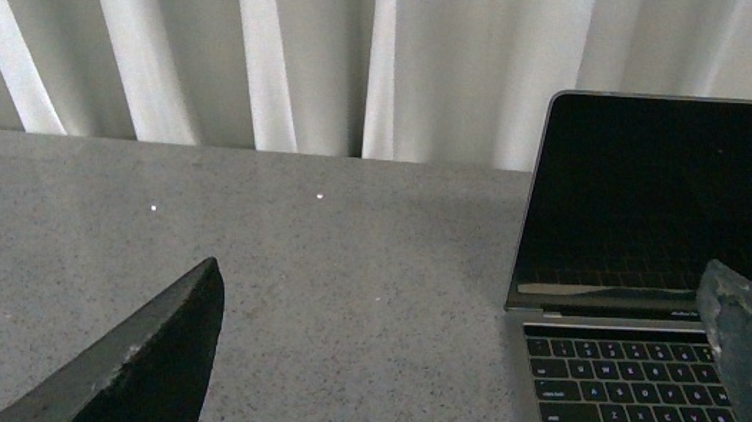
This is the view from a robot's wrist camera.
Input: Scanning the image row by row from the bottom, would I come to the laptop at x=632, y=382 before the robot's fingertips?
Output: Yes.
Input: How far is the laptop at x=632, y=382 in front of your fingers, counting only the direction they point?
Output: Approx. 20.2 cm.
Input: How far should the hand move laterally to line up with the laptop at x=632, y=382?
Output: 16.1 cm to the right to line up with the laptop at x=632, y=382.
